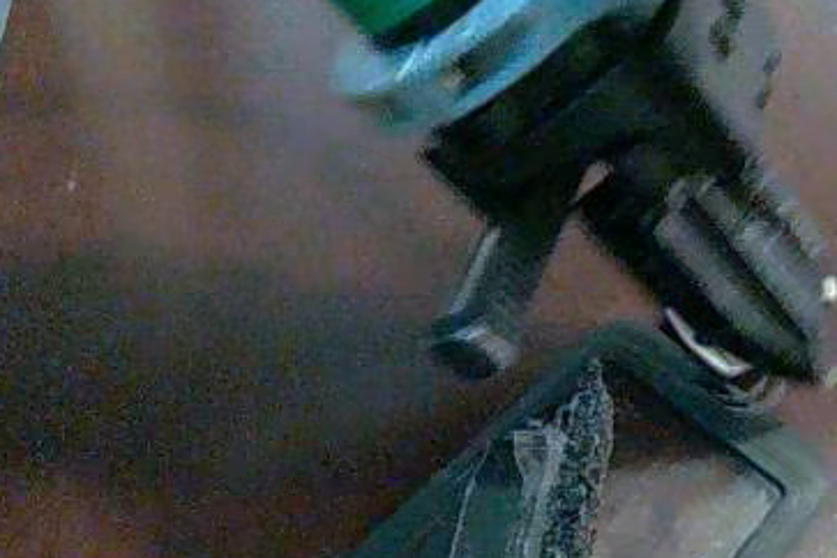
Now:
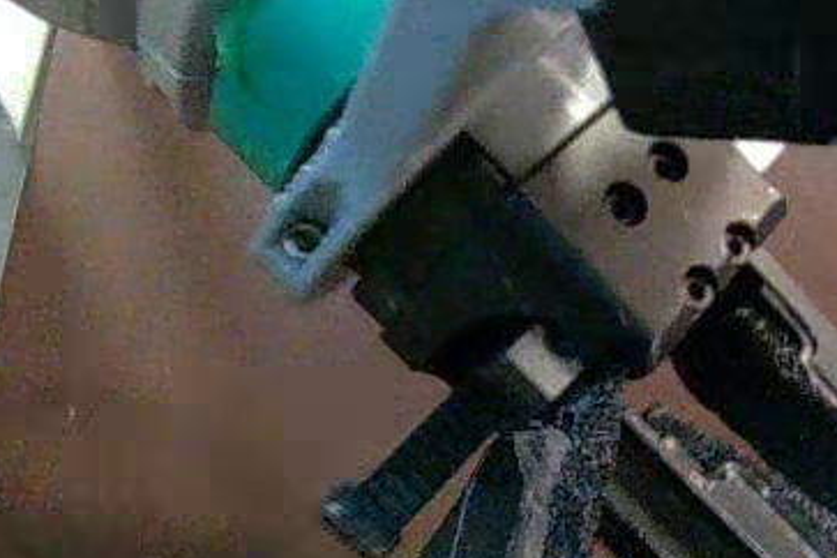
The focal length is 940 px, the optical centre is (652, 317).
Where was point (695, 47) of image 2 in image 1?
moved
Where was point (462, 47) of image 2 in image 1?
moved
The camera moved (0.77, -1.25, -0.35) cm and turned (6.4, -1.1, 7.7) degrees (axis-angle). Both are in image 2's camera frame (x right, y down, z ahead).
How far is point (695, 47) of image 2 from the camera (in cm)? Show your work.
Same point in image 1: it moved, so can't triangulate
Estimated depth ≈ 7.8 cm
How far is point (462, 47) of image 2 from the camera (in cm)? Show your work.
Same point in image 1: it moved, so can't triangulate
Estimated depth ≈ 8.5 cm
